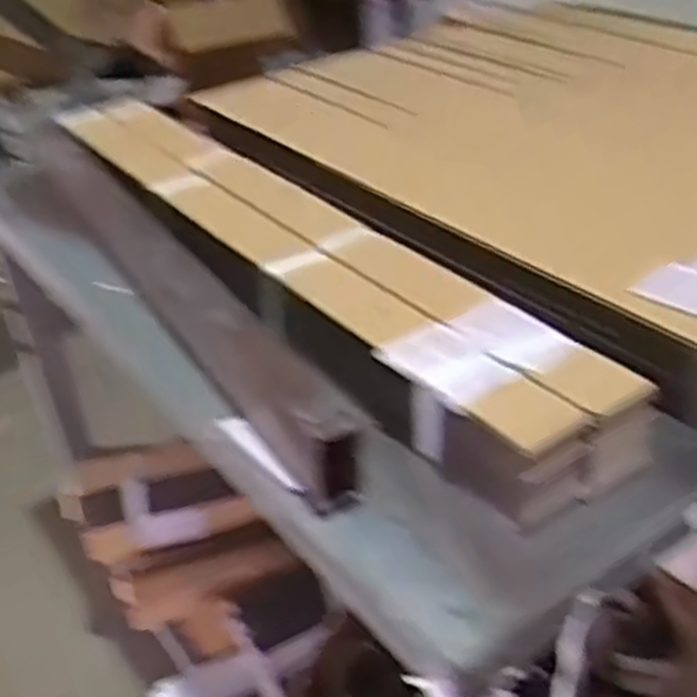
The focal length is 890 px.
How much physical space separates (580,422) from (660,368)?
141 millimetres

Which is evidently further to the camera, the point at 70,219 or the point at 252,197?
the point at 70,219

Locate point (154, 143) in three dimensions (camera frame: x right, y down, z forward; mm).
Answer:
(-274, -290, 1272)

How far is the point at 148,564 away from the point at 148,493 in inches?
4.86

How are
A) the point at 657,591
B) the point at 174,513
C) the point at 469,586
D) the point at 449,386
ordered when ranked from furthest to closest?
the point at 174,513
the point at 657,591
the point at 449,386
the point at 469,586

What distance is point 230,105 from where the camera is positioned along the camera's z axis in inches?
57.71

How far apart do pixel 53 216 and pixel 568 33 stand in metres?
0.870

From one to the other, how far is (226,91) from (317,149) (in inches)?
7.00

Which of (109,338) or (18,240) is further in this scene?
(18,240)

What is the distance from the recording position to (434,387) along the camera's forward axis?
0.729 metres

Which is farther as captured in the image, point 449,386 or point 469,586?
point 449,386

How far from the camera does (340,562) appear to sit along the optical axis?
70.1cm

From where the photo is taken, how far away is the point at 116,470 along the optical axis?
4.811 feet

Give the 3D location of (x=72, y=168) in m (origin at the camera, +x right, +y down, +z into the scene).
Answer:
(-0.388, -0.252, 1.260)

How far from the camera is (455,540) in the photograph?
69.9 centimetres

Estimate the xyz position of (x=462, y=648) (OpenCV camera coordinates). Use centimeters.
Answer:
(7.9, 20.8, 61.0)

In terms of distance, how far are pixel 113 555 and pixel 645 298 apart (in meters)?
1.037

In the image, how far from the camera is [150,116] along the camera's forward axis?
135.6cm

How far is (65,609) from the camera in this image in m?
1.773

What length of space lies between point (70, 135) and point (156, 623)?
80.4 centimetres

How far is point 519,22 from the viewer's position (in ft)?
4.946

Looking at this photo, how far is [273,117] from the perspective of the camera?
1.459 meters

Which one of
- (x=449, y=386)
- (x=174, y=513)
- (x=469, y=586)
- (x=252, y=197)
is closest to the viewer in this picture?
(x=469, y=586)
